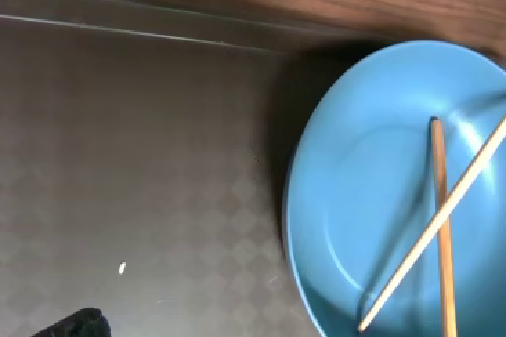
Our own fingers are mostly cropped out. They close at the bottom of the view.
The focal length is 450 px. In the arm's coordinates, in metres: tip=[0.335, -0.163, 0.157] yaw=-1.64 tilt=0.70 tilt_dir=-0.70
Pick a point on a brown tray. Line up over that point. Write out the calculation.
Brown tray: at (89, 116)
Spot straight below the gripper: (179, 258)
Error right in the picture ~ -0.048 m
Error up in the picture ~ 0.073 m
Picture right, in the arm's axes = (cos(yaw), sin(yaw)) = (cos(-1.64), sin(-1.64)) = (-0.069, -0.998)
Picture up, in the arm's axes = (-sin(yaw), cos(yaw)) = (0.998, -0.069)
Move = error right * picture right + error up * picture up = -0.048 * (-0.069, -0.998) + 0.073 * (0.998, -0.069) = (0.076, 0.043) m
Goal = tip + move = (0.335, -0.163) + (0.076, 0.043) = (0.411, -0.120) m
Distance to move = sqrt(0.076**2 + 0.043**2) = 0.087 m
Lined up already (within 0.02 m)? 0.087 >= 0.02, so no
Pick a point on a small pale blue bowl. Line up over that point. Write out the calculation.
Small pale blue bowl: at (360, 198)
Spot straight below the gripper: (179, 258)
Error right in the picture ~ 0.109 m
Error up in the picture ~ 0.035 m
Picture right, in the arm's axes = (cos(yaw), sin(yaw)) = (cos(-1.64), sin(-1.64)) = (-0.069, -0.998)
Picture up, in the arm's axes = (-sin(yaw), cos(yaw)) = (0.998, -0.069)
Move = error right * picture right + error up * picture up = 0.109 * (-0.069, -0.998) + 0.035 * (0.998, -0.069) = (0.027, -0.111) m
Goal = tip + move = (0.335, -0.163) + (0.027, -0.111) = (0.362, -0.274) m
Distance to move = sqrt(0.027**2 + (-0.111)**2) = 0.114 m
Lined up already (within 0.02 m)? 0.114 >= 0.02, so no
